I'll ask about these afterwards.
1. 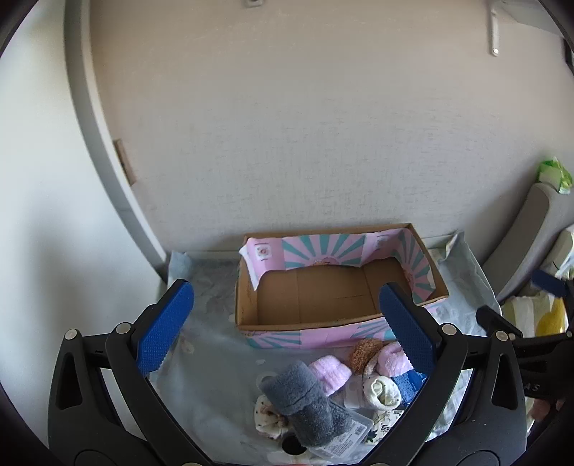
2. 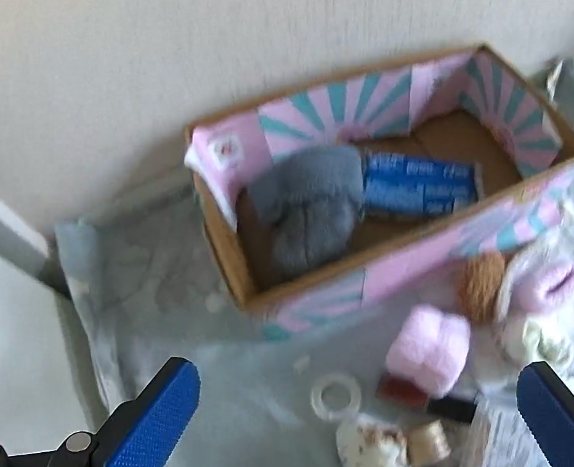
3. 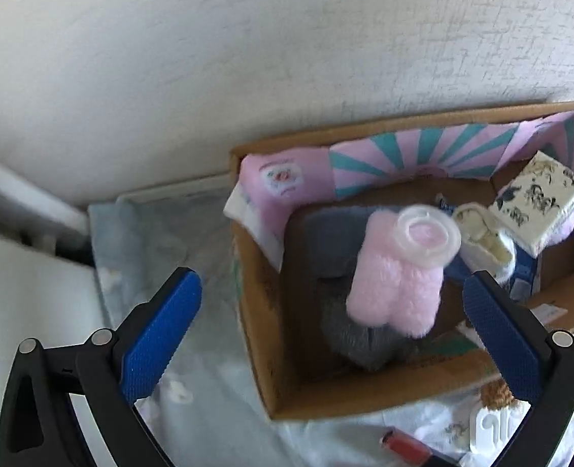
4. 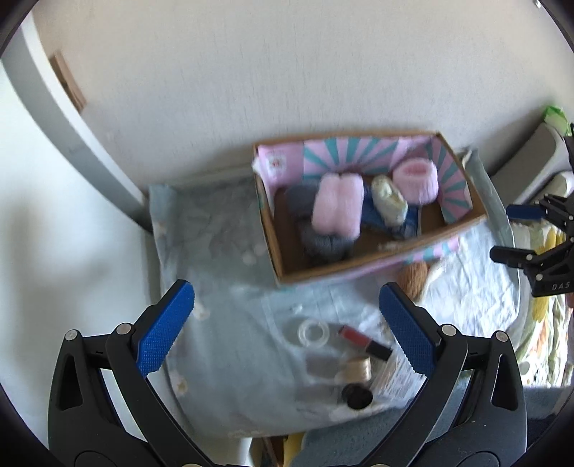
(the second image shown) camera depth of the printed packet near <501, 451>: 23.3 cm
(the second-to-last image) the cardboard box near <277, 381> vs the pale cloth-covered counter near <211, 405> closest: The cardboard box
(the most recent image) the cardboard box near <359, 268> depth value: 21.5 cm
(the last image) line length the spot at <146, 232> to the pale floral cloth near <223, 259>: 13.3 cm
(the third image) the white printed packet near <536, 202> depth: 16.7 cm
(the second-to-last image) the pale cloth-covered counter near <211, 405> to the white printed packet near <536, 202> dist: 33.3 cm
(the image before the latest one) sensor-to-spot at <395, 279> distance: 17.7 cm
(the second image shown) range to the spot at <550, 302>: 26.6 cm
